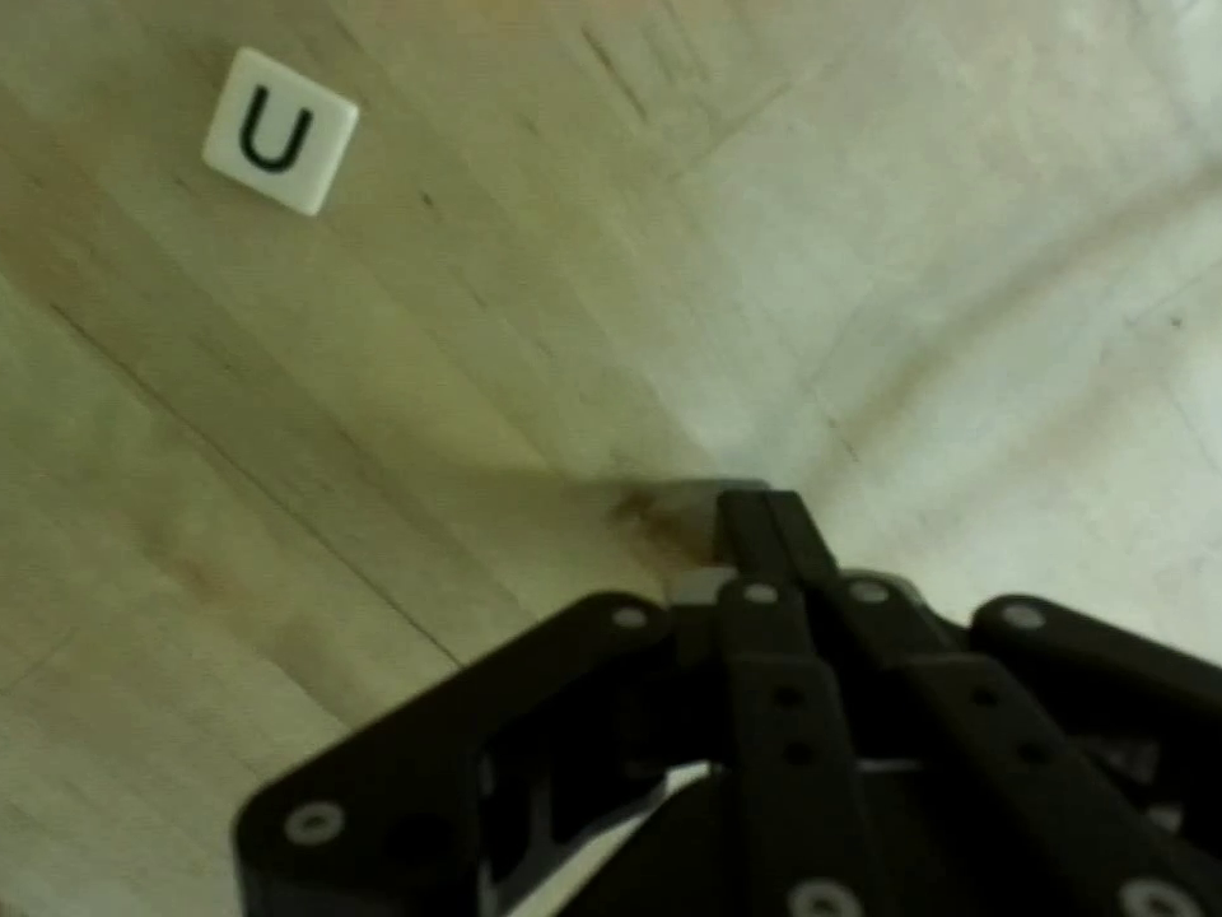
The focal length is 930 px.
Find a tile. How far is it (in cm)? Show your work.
Pixel: (281, 122)
Edge pixels: (250, 188), (306, 77)
Apparent size = √((306 − 250)² + (188 − 77)²) = 124 px
Actual size ≈ 1.9 cm
Distance from the camera = focal length × actual size / apparent size = 930 × 1.9 / 124 = 14.2 cm
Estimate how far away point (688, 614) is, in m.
0.132
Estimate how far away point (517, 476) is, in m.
0.171
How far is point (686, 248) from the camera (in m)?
0.155
